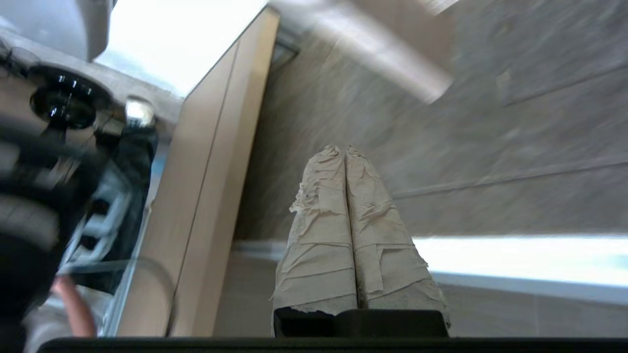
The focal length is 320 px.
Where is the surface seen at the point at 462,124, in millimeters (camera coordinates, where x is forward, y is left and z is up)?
(384, -179, 65)

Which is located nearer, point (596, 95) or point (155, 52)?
point (596, 95)

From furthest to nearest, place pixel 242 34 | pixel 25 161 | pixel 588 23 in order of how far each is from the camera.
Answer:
pixel 242 34
pixel 588 23
pixel 25 161

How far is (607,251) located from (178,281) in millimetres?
754

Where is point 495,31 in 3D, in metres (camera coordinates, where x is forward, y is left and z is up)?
(0.383, -0.220, 0.180)

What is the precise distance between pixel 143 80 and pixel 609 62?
1494 millimetres

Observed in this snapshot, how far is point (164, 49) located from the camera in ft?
3.782

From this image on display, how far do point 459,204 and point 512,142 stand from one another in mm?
85

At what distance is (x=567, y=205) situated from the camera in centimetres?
27.2

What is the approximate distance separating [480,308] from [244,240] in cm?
62.3

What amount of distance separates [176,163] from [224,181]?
0.567 meters

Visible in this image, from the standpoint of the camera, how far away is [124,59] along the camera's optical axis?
1.224 m

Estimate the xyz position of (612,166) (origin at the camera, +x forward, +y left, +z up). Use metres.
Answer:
(0.255, -0.243, 0.009)

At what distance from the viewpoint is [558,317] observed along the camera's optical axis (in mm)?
257

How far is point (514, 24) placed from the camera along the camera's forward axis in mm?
365

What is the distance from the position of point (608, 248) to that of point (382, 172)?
0.271 m

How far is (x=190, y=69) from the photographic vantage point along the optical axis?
125.0 cm

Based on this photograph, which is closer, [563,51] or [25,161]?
[25,161]

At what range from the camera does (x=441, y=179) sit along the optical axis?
0.387 metres

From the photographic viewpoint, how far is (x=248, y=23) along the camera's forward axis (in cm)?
95.5

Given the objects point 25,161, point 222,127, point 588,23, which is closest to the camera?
point 25,161

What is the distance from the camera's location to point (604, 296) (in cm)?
23.8

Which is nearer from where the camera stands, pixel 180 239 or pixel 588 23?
pixel 588 23
